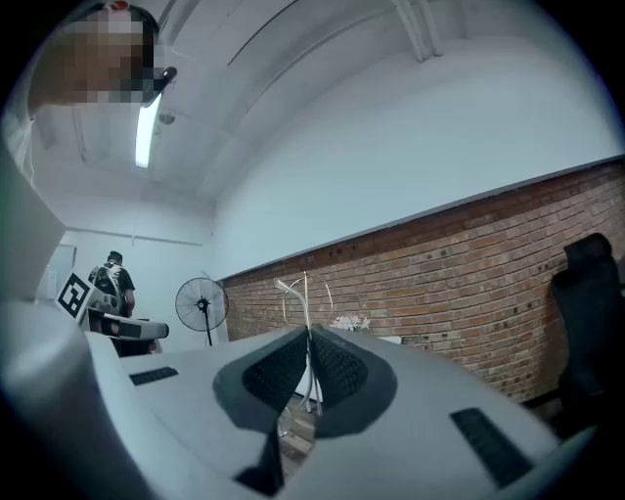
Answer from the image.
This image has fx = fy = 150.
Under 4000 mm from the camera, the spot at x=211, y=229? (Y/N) Y
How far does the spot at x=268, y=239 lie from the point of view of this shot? 1362 mm
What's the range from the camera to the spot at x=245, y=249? 1623 mm
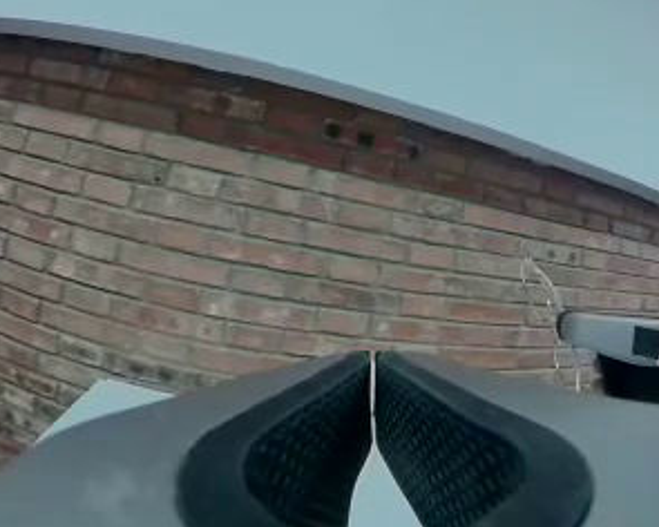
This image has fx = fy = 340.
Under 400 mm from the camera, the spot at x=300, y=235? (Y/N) N
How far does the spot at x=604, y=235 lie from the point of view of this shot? 824 mm
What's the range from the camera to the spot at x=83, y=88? 579 mm
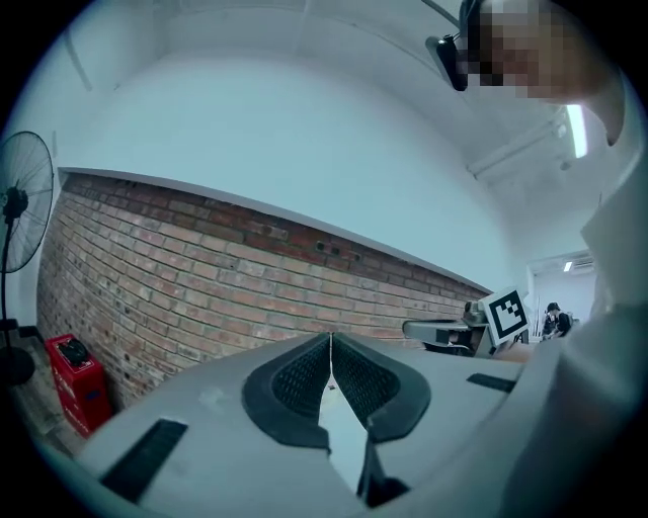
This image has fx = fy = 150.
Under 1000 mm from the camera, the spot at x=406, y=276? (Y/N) Y
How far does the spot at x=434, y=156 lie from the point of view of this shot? 931 mm
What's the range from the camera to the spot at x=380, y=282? 749 mm
